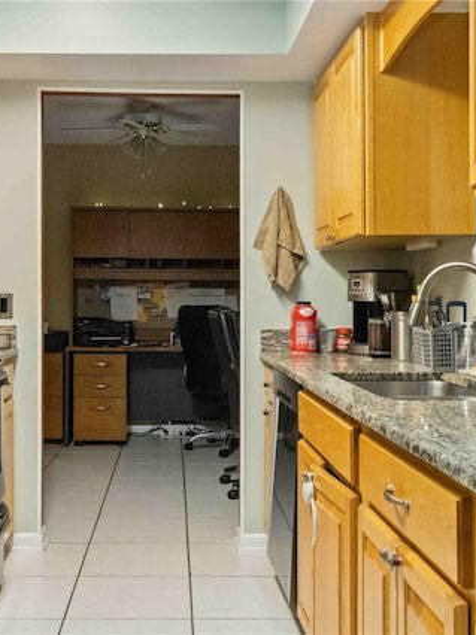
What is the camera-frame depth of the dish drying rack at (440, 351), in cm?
223.4
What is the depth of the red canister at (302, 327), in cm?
292.6
